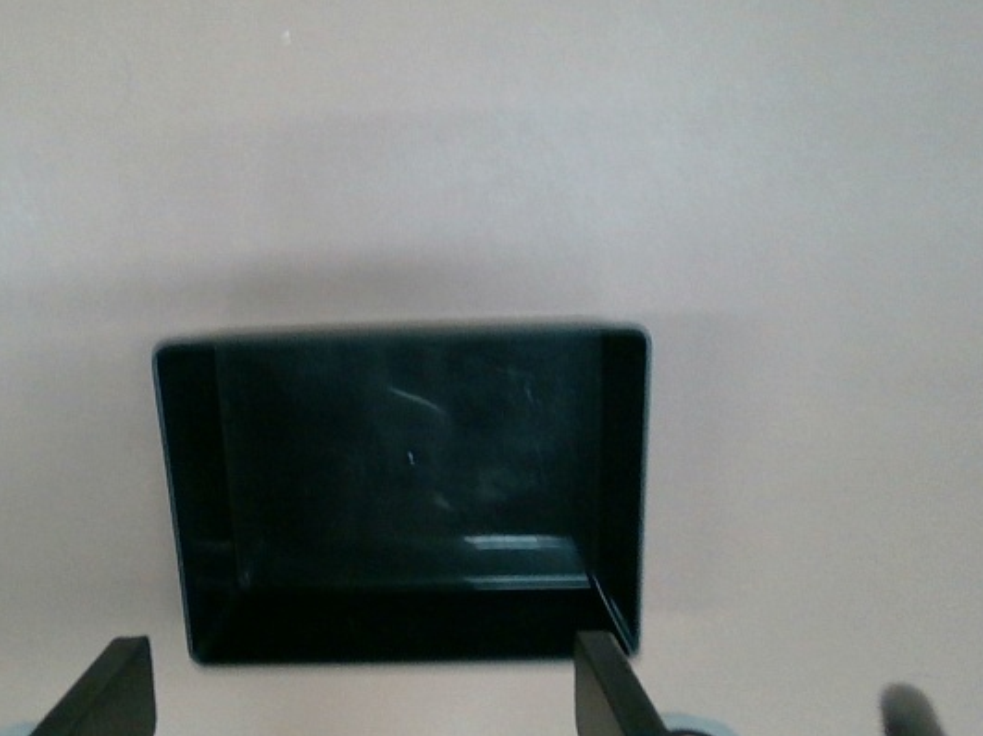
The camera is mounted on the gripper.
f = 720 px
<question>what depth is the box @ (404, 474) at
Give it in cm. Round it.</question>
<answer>58cm.</answer>
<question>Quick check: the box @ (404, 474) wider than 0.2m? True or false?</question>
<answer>True.</answer>
